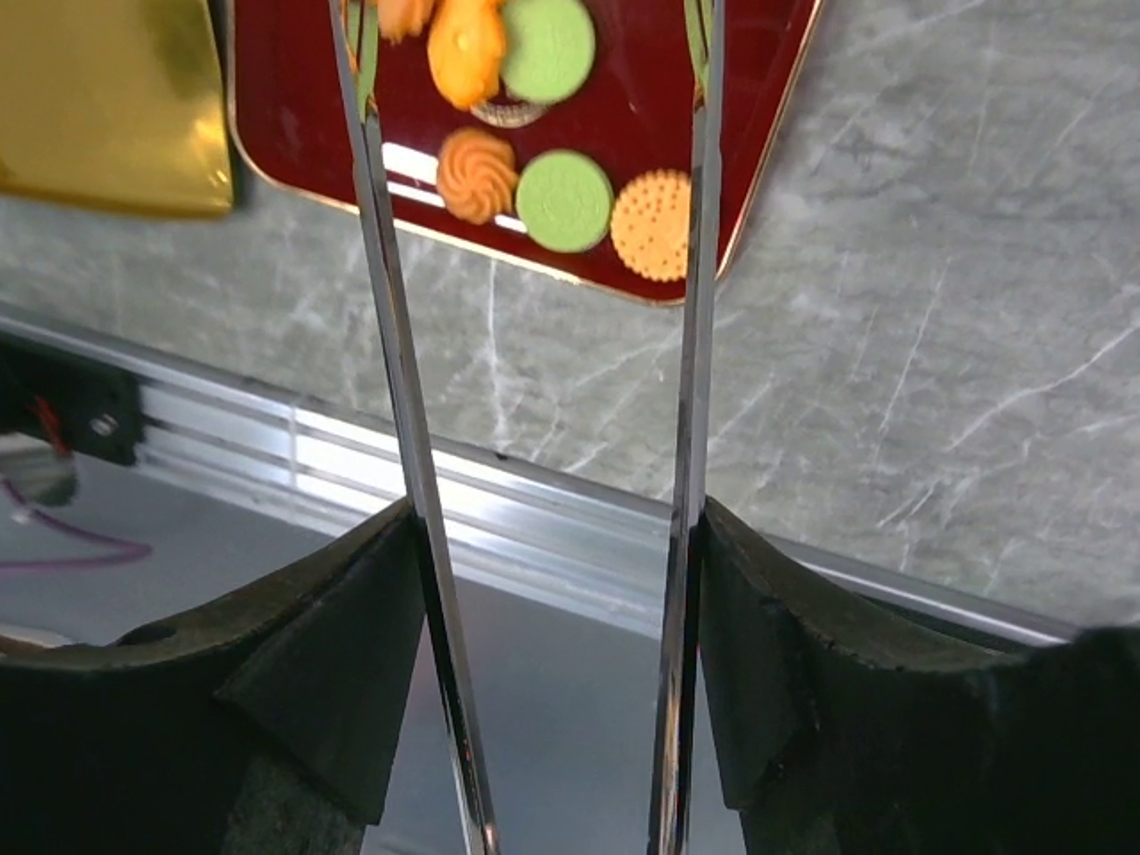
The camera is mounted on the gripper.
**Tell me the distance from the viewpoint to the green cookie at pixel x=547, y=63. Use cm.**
29.1 cm

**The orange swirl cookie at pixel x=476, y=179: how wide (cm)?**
3.7 cm

